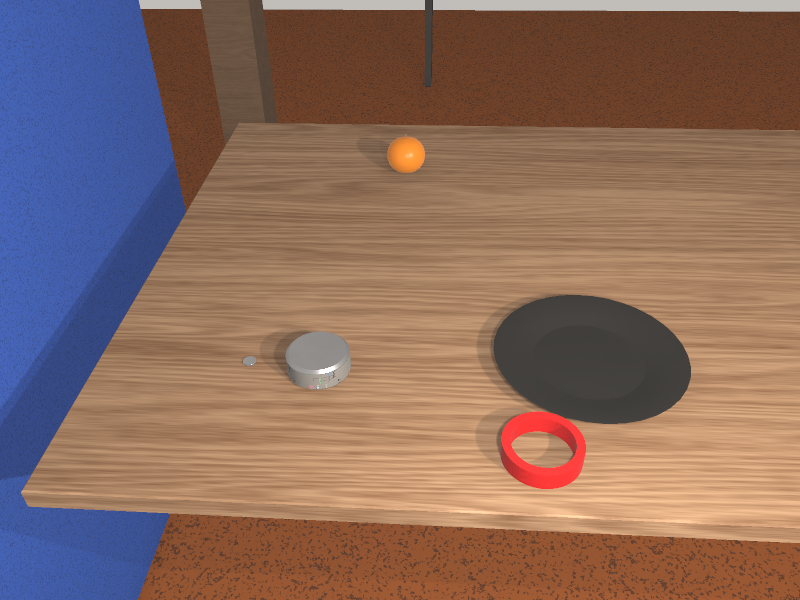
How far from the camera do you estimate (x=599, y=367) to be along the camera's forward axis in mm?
962

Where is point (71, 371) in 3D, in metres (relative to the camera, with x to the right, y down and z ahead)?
(-0.576, 0.125, 1.261)

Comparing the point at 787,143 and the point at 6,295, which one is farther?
the point at 787,143

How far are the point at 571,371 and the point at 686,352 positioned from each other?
0.516ft

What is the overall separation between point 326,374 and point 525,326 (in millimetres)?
295

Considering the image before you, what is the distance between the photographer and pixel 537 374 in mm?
951

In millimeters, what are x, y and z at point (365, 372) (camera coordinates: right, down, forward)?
(-46, 97, 967)

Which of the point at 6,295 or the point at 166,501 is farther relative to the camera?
the point at 6,295

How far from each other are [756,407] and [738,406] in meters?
0.022

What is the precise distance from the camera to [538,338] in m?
1.011

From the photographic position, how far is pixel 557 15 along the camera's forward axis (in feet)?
16.205

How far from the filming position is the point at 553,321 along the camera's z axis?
103.5 centimetres

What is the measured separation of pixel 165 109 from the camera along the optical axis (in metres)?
3.732

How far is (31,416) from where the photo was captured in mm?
1142

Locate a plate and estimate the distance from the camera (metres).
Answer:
[592,359], 0.975 metres

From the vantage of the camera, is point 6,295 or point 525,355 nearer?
point 525,355

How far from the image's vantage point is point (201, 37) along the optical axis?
15.320 ft

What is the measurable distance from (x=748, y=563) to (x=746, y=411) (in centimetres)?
91.6
